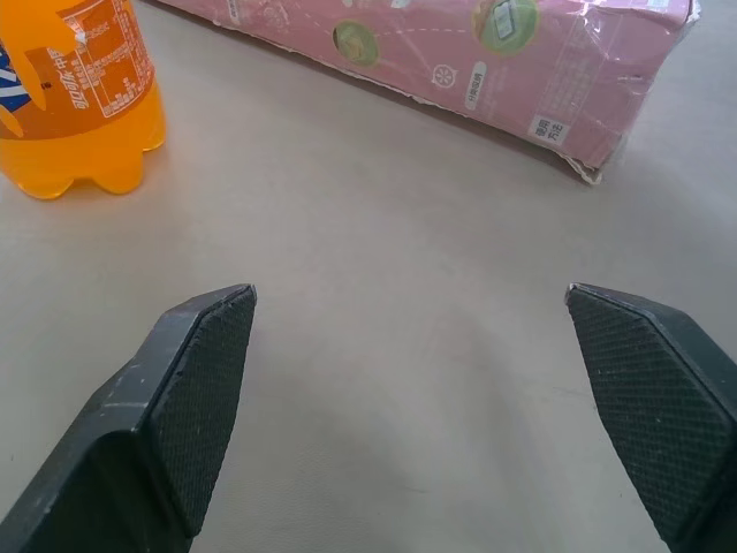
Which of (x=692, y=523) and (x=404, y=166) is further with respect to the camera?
(x=404, y=166)

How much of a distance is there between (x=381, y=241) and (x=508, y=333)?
0.175 feet

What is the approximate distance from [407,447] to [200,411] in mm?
67

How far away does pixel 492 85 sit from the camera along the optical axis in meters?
0.182

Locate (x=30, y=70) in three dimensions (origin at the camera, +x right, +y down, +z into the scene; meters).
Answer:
(-0.099, -0.061, 0.132)

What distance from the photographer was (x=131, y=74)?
15.3 cm

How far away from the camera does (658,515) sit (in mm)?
69

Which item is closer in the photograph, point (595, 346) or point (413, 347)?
point (595, 346)

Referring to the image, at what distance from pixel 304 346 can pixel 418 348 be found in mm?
34

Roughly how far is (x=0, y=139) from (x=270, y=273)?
97 mm

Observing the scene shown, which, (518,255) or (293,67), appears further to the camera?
(293,67)

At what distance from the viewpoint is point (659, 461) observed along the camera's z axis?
2.69 inches

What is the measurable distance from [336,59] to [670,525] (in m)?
0.208

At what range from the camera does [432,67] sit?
0.619 feet

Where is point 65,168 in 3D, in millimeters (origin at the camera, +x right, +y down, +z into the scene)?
(-105, -38, 155)

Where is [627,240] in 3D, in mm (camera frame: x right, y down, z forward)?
(97, -14, 169)

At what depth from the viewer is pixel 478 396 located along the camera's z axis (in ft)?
0.424

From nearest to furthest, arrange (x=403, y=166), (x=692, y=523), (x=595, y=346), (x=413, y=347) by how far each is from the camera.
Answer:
(x=692, y=523)
(x=595, y=346)
(x=413, y=347)
(x=403, y=166)

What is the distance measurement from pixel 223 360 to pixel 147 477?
0.025 meters

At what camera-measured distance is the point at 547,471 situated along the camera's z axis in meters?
0.117

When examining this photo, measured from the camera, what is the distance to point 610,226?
0.570ft

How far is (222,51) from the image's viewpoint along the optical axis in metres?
0.232

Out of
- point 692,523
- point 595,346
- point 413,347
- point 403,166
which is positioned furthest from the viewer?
point 403,166
